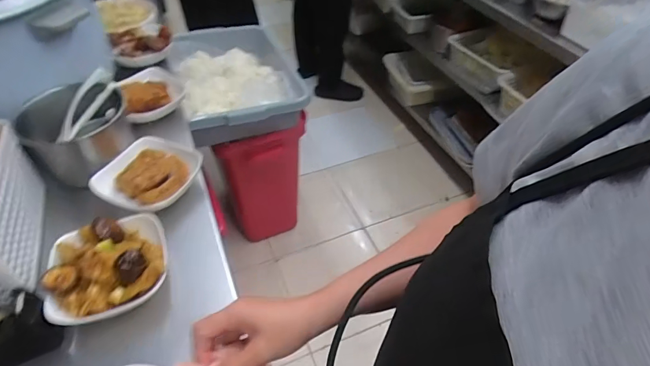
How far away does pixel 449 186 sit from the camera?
71.82 inches

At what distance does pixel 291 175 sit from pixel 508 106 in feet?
2.836

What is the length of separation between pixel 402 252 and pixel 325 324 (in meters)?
0.110

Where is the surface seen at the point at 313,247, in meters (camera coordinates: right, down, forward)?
(-0.046, 0.263, 1.593)

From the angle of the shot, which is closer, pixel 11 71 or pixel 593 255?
pixel 593 255

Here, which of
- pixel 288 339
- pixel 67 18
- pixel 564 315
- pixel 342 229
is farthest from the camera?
pixel 342 229

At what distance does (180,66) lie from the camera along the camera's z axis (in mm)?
1369

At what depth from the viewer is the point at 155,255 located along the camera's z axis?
54.1 centimetres

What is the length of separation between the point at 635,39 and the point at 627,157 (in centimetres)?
7.1

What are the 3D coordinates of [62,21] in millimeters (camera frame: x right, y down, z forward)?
(-444, -273, 659)

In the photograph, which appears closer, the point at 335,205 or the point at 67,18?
the point at 67,18

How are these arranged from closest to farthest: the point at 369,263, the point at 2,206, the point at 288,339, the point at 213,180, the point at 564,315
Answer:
the point at 564,315 → the point at 288,339 → the point at 369,263 → the point at 2,206 → the point at 213,180

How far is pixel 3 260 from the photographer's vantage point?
1.620 ft

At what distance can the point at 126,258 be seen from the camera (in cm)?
50.8

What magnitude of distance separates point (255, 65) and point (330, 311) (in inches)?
45.42

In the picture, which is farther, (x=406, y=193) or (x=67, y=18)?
(x=406, y=193)

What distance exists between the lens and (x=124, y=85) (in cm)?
79.0

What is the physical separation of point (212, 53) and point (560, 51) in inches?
48.00

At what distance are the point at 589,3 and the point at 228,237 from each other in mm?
1434

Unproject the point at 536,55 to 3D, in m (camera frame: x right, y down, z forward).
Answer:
(0.736, -0.441, 1.356)

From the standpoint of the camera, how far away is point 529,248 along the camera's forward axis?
19.2cm

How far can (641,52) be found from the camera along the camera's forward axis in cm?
19.8

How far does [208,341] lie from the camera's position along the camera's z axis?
0.346 m
